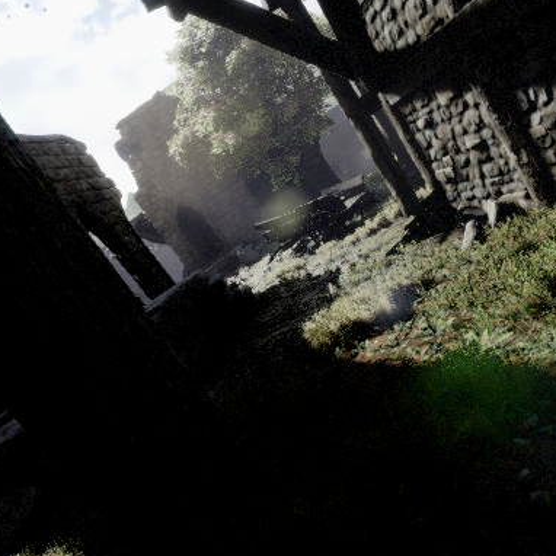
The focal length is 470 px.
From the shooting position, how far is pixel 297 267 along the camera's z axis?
38.5 feet

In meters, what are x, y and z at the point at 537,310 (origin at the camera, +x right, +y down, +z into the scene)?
(1.93, 0.25, 3.29)

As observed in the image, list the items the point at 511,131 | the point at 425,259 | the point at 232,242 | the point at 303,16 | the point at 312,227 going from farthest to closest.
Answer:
the point at 232,242 → the point at 312,227 → the point at 303,16 → the point at 425,259 → the point at 511,131

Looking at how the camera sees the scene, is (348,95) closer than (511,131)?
No

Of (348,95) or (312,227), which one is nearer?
(348,95)

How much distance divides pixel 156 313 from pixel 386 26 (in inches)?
198

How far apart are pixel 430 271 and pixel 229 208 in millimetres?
24048

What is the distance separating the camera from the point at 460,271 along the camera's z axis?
481 cm

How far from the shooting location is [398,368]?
360 centimetres

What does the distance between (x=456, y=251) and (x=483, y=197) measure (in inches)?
53.0

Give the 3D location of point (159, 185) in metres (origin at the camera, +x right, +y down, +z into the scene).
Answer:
(-7.03, -5.57, 28.51)

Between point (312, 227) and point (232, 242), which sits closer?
point (312, 227)

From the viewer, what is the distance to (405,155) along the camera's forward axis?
1351 cm

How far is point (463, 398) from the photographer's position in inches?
96.1

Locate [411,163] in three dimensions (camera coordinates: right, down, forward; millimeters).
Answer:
(3988, -3432, 13461)

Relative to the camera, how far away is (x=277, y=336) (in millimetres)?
6541

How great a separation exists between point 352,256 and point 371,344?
5039 mm

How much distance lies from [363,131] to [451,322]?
6682 millimetres

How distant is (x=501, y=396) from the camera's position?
219cm

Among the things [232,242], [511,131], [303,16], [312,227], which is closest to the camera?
[511,131]

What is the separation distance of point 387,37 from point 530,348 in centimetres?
513

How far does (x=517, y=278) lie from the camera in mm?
3675

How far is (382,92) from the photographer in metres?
7.15
